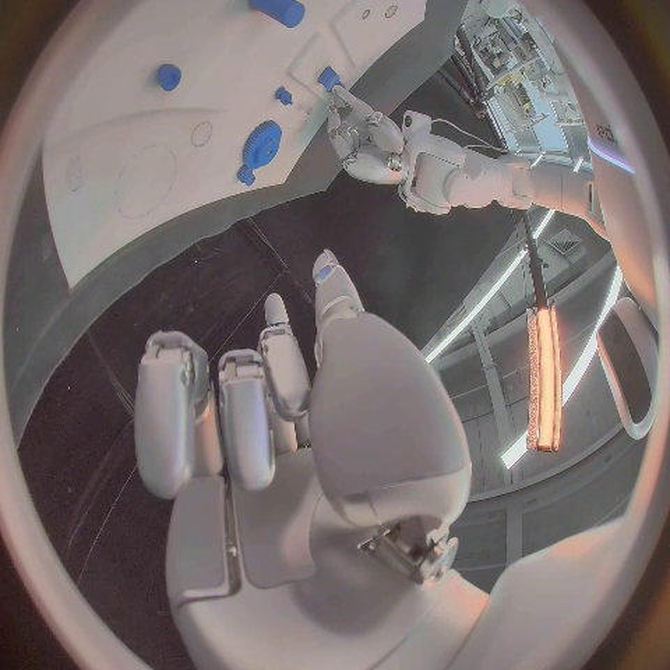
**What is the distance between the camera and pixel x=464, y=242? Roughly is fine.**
That's 40 inches.

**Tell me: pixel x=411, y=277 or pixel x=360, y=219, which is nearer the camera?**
Pixel x=360, y=219 is the nearer one.

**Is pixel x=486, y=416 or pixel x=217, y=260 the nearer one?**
Pixel x=217, y=260, it seems.

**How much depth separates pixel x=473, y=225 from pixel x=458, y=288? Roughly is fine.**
About 7 inches.

